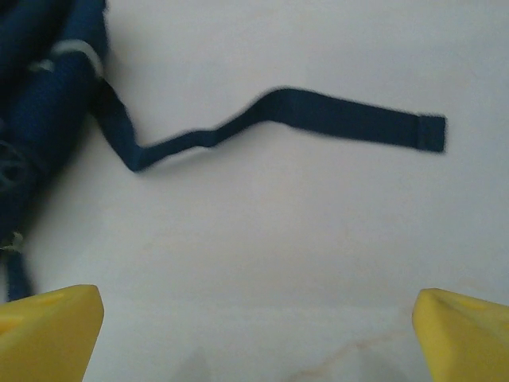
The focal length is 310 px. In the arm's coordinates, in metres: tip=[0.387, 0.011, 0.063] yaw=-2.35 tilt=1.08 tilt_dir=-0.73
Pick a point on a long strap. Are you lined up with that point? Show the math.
Long strap: pixel (318, 119)
Where the gripper would land, going straight down: (267, 334)
Error right in the picture ≈ 0.036 m
Error up in the picture ≈ 0.124 m
Picture right, in the arm's axes = (cos(yaw), sin(yaw)) = (cos(-2.35), sin(-2.35)) = (-0.703, -0.711)
Picture up, in the arm's axes = (-sin(yaw), cos(yaw)) = (0.711, -0.703)
Move = error right × picture right + error up × picture up = 0.036 × (-0.703, -0.711) + 0.124 × (0.711, -0.703) = (0.063, -0.113) m
Target = tip + move = (0.387, 0.011) + (0.063, -0.113) = (0.450, -0.102) m
Length of the move = √(0.063² + (-0.113)²) = 0.129 m
Lined up (within 0.02 m)? 0.129 ≥ 0.02, so no
